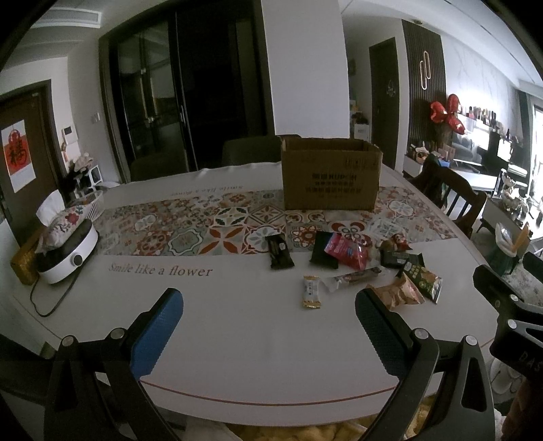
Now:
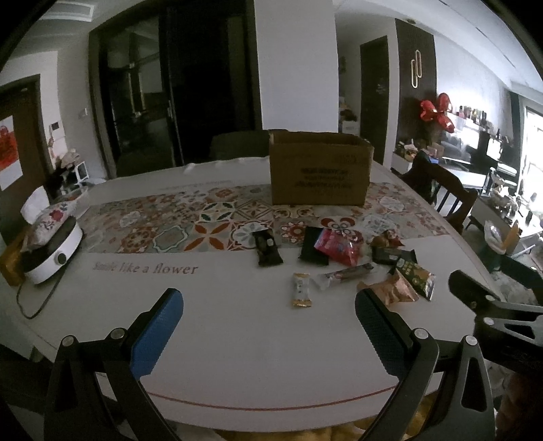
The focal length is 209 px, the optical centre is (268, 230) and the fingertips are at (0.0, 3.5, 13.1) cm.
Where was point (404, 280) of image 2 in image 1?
[411, 283]
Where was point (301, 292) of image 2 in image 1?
[311, 294]
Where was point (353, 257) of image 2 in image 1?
[361, 261]
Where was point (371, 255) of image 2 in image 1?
[379, 258]
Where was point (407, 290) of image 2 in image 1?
[413, 293]
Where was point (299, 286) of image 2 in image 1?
[309, 288]
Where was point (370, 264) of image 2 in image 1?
[378, 268]
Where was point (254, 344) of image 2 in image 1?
[263, 343]
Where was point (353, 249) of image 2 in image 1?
[362, 253]
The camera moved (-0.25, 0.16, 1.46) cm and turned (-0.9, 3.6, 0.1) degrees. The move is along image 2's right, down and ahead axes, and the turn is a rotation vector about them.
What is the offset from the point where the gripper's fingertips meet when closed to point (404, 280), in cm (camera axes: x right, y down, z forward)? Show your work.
In image 1: (411, 283)
Lens distortion: too large to triangulate
Depth: about 25.4 cm
Right of the camera: about 20.0 cm
Down from the camera: about 7.2 cm
Offset = (right, down, depth) - fingertips = (20.0, 7.2, 25.4) - (0.0, 3.5, 13.1) = (20.0, 3.7, 12.3) cm
Between the fingers? no
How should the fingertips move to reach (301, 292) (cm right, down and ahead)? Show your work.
In image 1: (311, 294)
Lens distortion: small
With the camera's turn undone = (311, 294) rotated by (0.9, -3.6, -0.1) degrees = (297, 290)
Shift in x = 297 - 301 = -4 px, too small to triangulate
Depth: about 28.3 cm
Right of the camera: about 4.6 cm
Down from the camera: about 8.7 cm
Offset = (right, down, depth) - fingertips = (4.6, 8.7, 28.3) - (0.0, 3.5, 13.1) = (4.6, 5.2, 15.2) cm
Between the fingers? no
